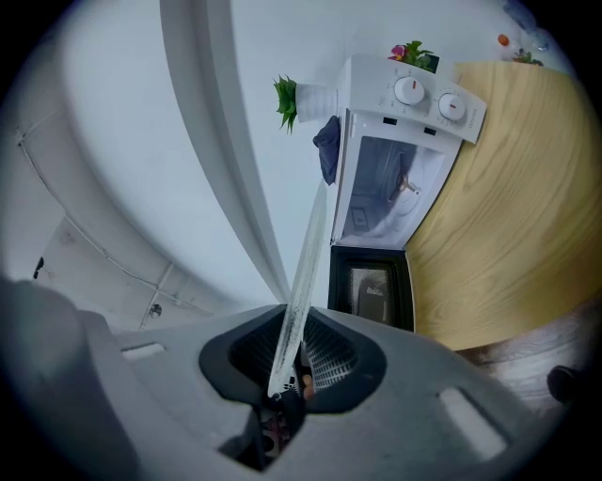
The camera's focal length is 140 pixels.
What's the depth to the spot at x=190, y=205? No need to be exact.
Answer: 62 centimeters
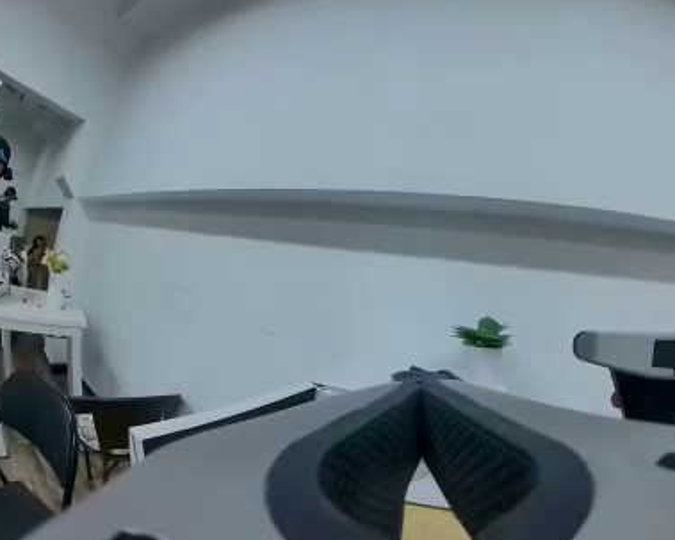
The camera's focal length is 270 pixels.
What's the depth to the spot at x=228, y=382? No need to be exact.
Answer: 110 centimeters
